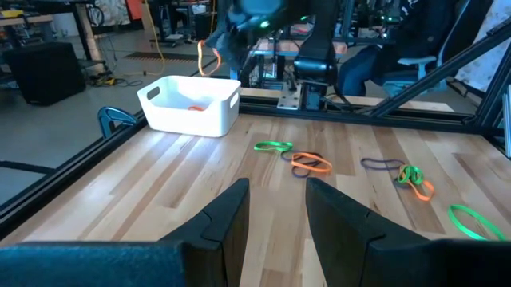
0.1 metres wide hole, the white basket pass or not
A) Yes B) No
B) No
